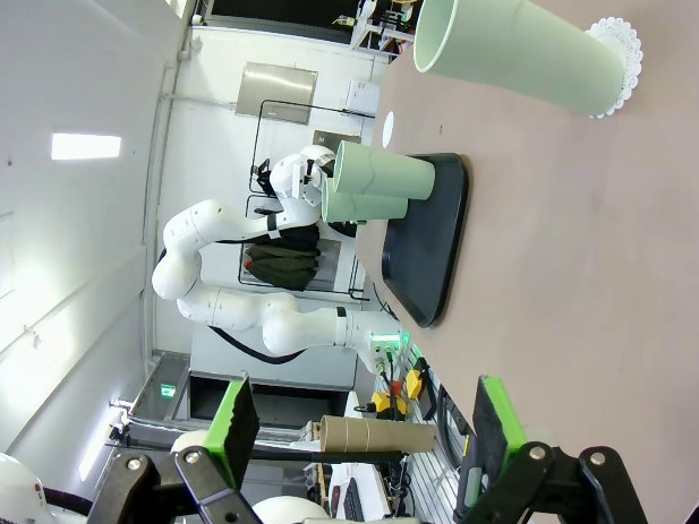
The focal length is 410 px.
**Question:** Distance of the surface at (84, 357) from the lens? Answer in a sentence.
**Answer:** The image puts the surface at (84, 357) at a depth of 2.75 metres.

**Question:** Which is the closer of the two, the surface at (82, 475) or the surface at (406, 437)? Answer in a sentence.
**Answer:** Between the surface at (82, 475) and the surface at (406, 437), the one that comes first in depth is the surface at (406, 437).

**Question:** Give me the depth of the surface at (0, 285). Answer in a sentence.
**Answer:** Relative to the camera, the surface at (0, 285) sits at a depth of 1.65 metres.

